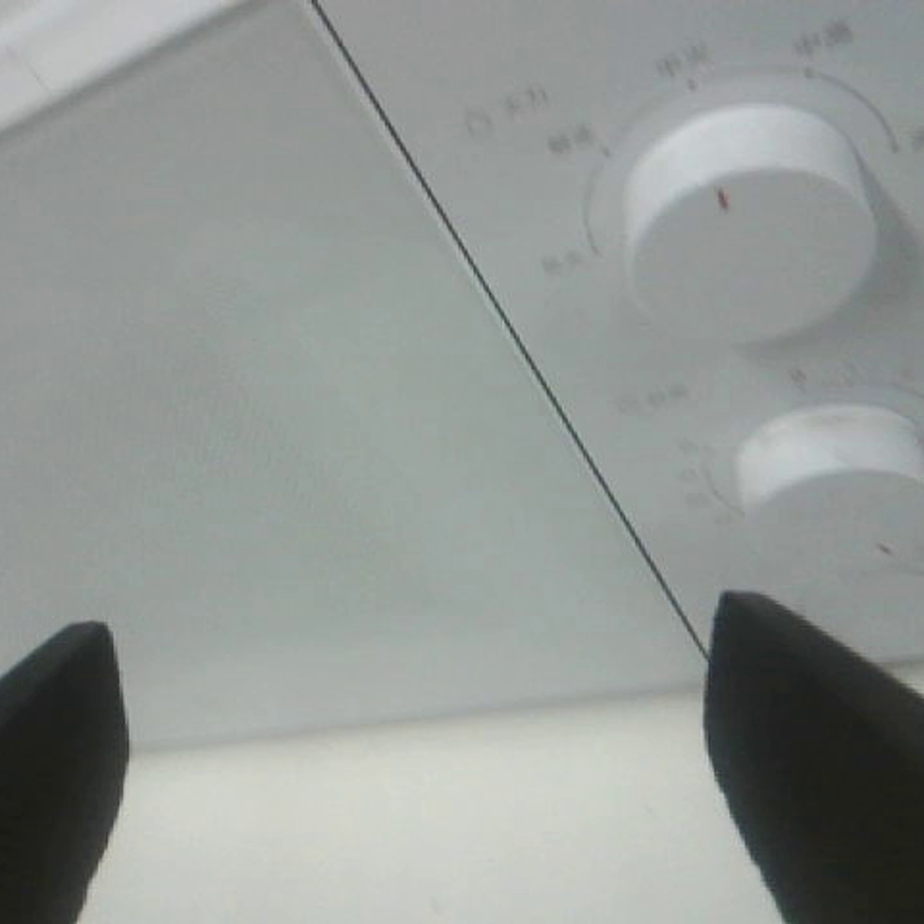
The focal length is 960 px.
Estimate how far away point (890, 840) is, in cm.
8.1
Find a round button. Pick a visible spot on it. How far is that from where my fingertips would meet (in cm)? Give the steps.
Where the fingertips would meet: pixel (393, 676), depth ≈ 12.0 cm
Round button: pixel (751, 230), depth ≈ 14.8 cm
Forward = object depth - fingertip depth = 14.8 - 12.0 = 2.8 cm
Right of the fingertips ≈ 5.5 cm
Down from the fingertips ≈ -6.1 cm
Straight-line distance = √(forward² + right² + down²) = √(2.8² + 5.5² + (-6.1)²) = 8.7 cm
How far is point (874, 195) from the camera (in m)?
0.16
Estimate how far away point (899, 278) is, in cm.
16.8
